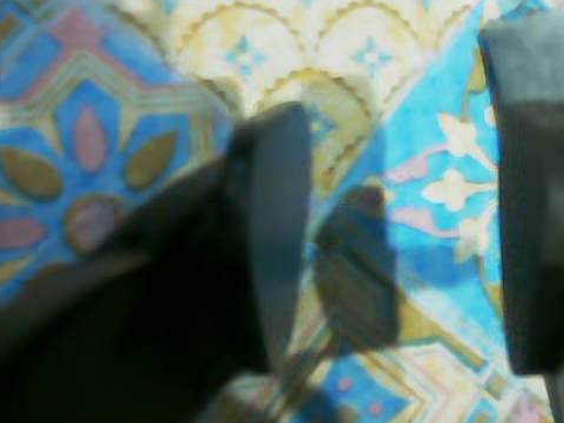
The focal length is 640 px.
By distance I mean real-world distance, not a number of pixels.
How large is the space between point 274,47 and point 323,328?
85mm

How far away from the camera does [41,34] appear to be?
18.5 centimetres

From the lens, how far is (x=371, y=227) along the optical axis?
19.5cm

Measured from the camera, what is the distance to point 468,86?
0.647 ft

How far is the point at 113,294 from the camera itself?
3.05 inches

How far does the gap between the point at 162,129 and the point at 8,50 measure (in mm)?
42

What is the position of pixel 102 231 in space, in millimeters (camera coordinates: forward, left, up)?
(187, 46, -5)

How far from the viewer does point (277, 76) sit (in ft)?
0.627

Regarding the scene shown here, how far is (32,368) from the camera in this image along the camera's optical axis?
68 mm

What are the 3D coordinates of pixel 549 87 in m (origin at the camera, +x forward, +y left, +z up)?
(0.188, -0.084, 0.039)

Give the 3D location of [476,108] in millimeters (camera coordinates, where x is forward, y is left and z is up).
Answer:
(198, -63, 33)

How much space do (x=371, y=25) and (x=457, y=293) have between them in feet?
0.291

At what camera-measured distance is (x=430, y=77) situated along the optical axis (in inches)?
7.71

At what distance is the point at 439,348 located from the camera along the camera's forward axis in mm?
198

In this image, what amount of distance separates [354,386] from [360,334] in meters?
0.016

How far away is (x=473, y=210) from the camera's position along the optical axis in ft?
0.650

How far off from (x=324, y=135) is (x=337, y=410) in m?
0.083

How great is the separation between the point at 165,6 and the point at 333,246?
8.3 cm
